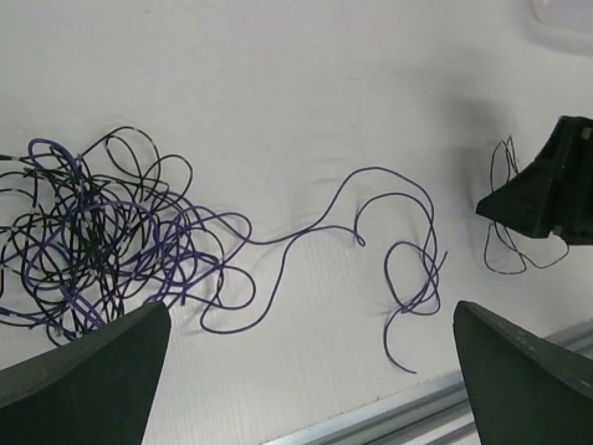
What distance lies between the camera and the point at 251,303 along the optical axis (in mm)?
341

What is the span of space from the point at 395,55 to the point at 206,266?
0.872ft

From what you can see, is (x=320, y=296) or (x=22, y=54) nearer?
(x=22, y=54)

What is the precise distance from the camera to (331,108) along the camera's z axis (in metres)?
0.403

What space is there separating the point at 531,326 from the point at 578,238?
0.487 ft

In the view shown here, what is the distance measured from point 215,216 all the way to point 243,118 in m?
0.078

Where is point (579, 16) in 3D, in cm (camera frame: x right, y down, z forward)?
(31.6, -23.0, 54.4)

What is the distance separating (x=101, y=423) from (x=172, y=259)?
0.221 meters

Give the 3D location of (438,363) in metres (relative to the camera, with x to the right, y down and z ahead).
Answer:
(0.125, 0.127, 0.420)

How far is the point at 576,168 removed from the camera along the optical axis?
37.1 cm

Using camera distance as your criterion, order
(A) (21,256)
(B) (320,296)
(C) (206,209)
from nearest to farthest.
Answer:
1. (A) (21,256)
2. (C) (206,209)
3. (B) (320,296)

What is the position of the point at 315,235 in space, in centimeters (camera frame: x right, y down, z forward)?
(1.2, 1.1, 37.6)

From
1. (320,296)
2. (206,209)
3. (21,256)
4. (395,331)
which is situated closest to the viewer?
(21,256)

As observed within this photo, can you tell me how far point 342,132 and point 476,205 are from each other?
0.546 feet

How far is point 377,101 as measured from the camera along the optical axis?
429mm

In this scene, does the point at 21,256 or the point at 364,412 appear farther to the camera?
the point at 364,412

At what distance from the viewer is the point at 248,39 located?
37.3 cm

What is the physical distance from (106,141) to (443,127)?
12.03 inches

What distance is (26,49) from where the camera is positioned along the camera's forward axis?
296 mm

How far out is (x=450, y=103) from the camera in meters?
0.476

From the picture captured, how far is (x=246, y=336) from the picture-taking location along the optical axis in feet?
1.099

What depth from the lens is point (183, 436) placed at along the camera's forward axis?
0.304m

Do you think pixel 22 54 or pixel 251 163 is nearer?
pixel 22 54
